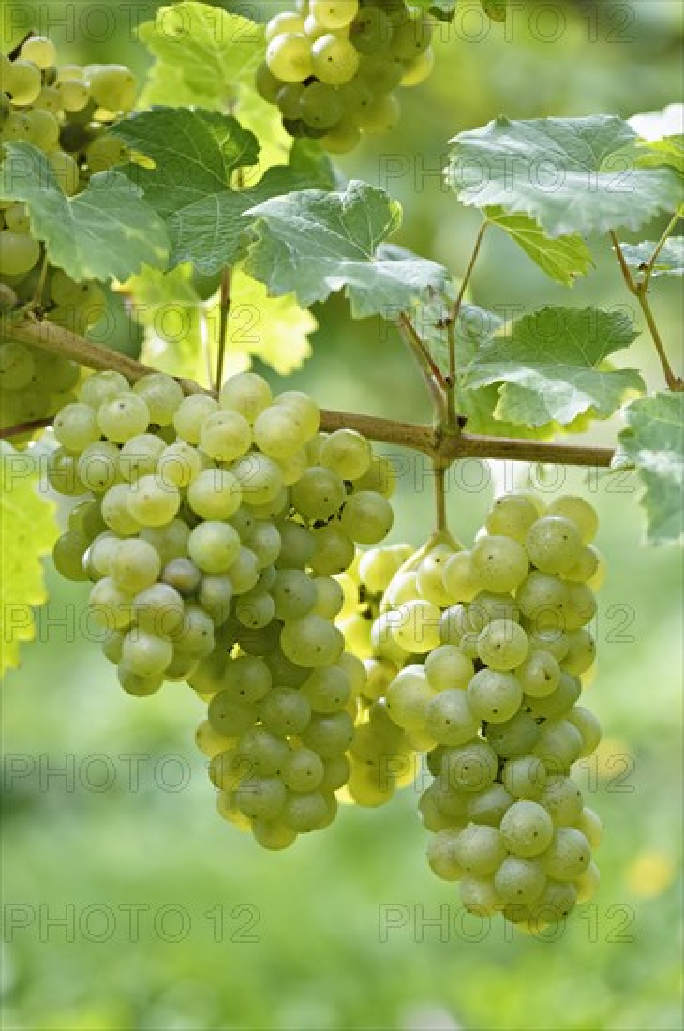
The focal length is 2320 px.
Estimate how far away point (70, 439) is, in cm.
67.2
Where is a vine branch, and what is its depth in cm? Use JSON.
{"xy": [647, 308], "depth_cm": 70.0}
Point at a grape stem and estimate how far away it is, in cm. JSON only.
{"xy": [223, 323], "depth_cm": 73.6}
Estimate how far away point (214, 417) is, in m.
0.651
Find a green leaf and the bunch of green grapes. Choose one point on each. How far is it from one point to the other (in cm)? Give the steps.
Green leaf: at (561, 173), depth ~ 67.6 cm
Bunch of green grapes: at (225, 574), depth ~ 63.2 cm
Gap across the image ~ 15.0 cm
Depth gap = 67.6 - 63.2 = 4.4 cm
Total distance = sqrt(gap across the image**2 + depth gap**2) = sqrt(15.0**2 + 4.4**2) = 15.6 cm
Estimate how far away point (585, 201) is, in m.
0.649
